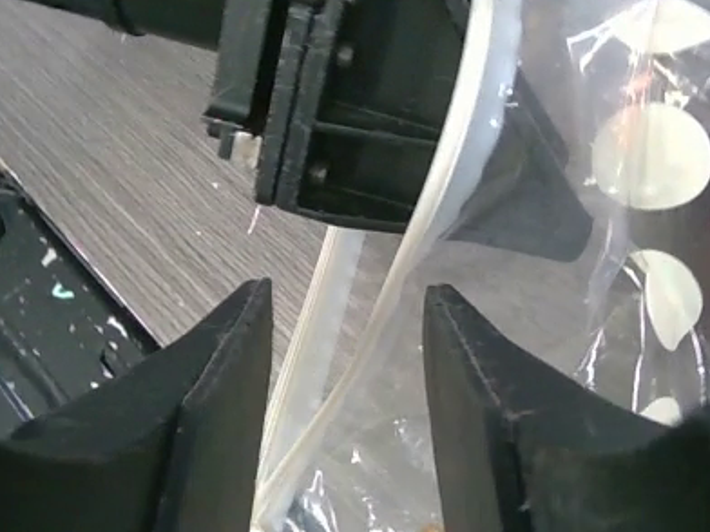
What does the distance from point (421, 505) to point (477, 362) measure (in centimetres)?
17.7

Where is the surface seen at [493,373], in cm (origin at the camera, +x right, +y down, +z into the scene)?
(1.8, 1.4, 9.5)

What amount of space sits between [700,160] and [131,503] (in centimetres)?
16.2

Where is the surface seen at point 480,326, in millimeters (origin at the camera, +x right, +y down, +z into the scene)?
(20, 10, 115)

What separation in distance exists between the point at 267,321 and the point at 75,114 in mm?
268

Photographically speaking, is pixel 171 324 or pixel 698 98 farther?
pixel 171 324

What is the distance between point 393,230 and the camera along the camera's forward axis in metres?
0.177

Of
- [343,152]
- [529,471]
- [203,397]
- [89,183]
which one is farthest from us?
[89,183]

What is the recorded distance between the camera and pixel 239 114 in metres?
0.165

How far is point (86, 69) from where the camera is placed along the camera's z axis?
37.0cm

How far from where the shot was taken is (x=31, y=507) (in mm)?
50

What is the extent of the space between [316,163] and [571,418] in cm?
10.7

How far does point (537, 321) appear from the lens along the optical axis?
25.7 cm

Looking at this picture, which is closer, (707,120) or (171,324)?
(707,120)

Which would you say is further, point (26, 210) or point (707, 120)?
point (26, 210)

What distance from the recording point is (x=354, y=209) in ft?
0.571

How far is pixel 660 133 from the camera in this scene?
181mm

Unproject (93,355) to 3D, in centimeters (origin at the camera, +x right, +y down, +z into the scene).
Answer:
(-11.8, 4.0, 32.4)

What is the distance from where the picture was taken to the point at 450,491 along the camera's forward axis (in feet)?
0.382

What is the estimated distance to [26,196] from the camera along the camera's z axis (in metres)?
0.368

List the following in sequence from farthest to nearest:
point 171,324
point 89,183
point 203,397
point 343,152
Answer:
point 89,183, point 171,324, point 343,152, point 203,397

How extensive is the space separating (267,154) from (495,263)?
12.3 cm

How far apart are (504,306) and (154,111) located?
7.79 inches
